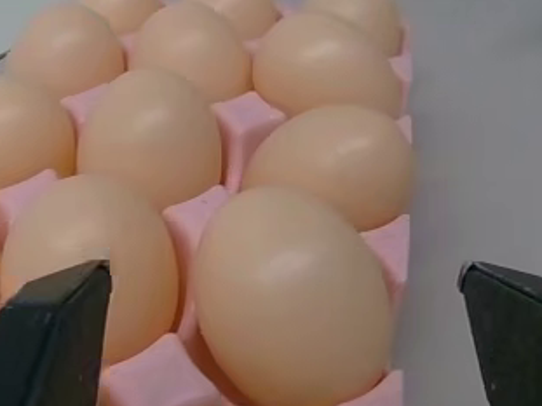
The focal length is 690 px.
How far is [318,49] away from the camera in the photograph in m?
0.190

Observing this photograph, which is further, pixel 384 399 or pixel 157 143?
pixel 157 143

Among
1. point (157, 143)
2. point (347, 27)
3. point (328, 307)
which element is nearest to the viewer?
point (328, 307)

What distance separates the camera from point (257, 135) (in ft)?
0.607

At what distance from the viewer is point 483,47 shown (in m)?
0.291

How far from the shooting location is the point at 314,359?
0.122 m

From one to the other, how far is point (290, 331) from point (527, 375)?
0.047m

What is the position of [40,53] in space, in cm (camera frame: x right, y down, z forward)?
(-6.8, -4.4, 20.0)

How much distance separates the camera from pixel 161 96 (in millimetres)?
171

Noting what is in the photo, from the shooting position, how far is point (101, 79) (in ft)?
0.662

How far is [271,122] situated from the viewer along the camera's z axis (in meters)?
0.188

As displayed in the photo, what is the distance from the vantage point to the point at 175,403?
0.398 ft

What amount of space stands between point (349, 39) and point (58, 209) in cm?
10.0

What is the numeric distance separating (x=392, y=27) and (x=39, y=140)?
5.08 inches

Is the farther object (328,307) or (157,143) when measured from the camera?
(157,143)

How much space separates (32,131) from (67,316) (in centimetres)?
10.3

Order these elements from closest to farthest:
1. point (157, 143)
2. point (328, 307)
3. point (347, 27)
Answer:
1. point (328, 307)
2. point (157, 143)
3. point (347, 27)

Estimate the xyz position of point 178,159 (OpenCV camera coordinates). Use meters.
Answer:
(-0.022, -0.010, 0.163)

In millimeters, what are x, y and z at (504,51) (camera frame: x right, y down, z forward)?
(94, -61, 288)

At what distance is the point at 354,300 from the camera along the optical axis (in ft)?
0.411

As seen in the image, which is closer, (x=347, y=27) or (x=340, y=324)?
(x=340, y=324)
